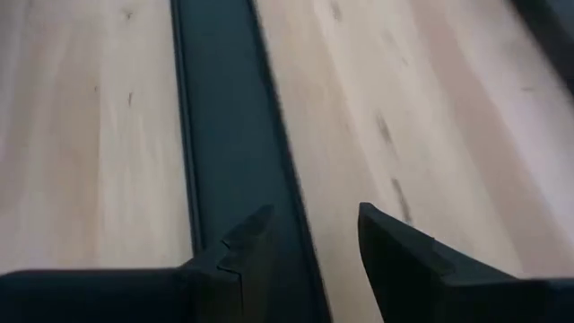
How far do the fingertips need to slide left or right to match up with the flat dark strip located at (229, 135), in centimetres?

Left: 4.3 cm.

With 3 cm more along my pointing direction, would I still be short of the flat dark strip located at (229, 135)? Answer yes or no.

Yes.

